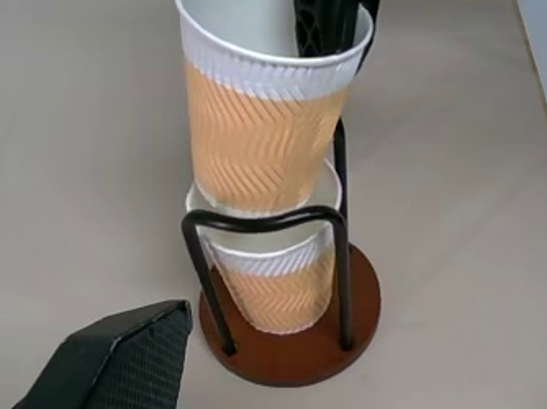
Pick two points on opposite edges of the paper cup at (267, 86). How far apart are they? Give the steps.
Actual size: about 6.3 cm
Edge pixels: (189, 95), (353, 78)
Size in pixels = sqrt((353 - 189)^2 + (95 - 78)^2) = 165 px
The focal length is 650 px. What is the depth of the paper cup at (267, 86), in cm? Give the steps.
Depth = focal length * actual size / size in pixels = 650 * 6.3 / 165 = 24.8 cm
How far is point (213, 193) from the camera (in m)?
0.274
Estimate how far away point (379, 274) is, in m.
0.388
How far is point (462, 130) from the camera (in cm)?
44.7
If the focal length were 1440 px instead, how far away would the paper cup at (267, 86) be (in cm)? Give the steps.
Depth = focal length * actual size / size in pixels = 1440 * 6.3 / 165 = 55.0 cm
